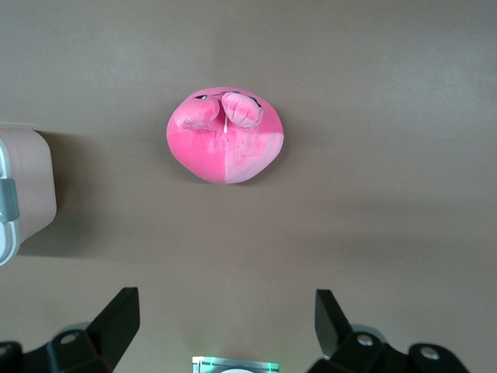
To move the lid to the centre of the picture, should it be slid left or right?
Right
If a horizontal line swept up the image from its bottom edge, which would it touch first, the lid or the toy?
The lid
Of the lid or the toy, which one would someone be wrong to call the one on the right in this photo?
The lid
